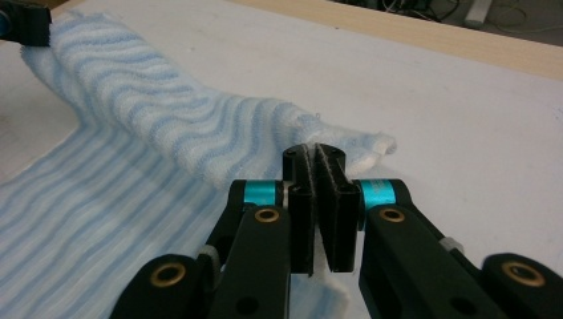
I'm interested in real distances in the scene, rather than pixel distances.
The Euclidean distance from the spot at (533, 138) to the spot at (409, 219) measures 17 centimeters.
The spot at (493, 176) lies at a distance from the spot at (57, 72) of about 28 centimeters.
Of the spot at (533, 138) and the spot at (409, 219), the shallower in depth is the spot at (409, 219).
In this image, the depth of the spot at (187, 132) is roughly 19 centimeters.
Looking through the camera, the spot at (493, 176) is about 16 centimeters away.
